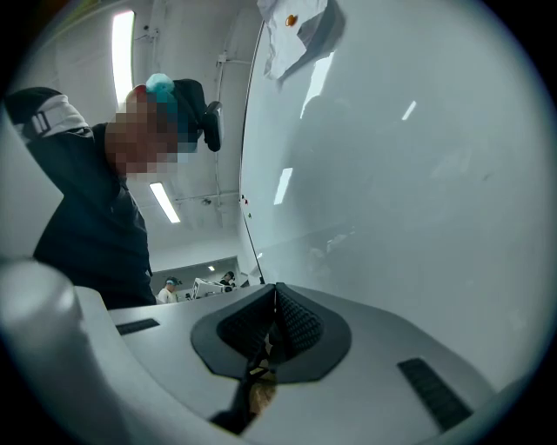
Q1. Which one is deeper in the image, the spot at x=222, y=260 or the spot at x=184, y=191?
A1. The spot at x=222, y=260 is the more distant one.

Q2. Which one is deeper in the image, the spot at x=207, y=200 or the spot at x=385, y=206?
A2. The spot at x=207, y=200 is the more distant one.

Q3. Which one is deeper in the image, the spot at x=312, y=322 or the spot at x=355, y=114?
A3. The spot at x=355, y=114 is the more distant one.

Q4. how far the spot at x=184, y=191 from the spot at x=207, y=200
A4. About 52.0cm.

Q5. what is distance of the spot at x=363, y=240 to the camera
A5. Maybe 15.4cm.

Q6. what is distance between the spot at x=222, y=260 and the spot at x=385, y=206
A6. The distance is about 436.0cm.

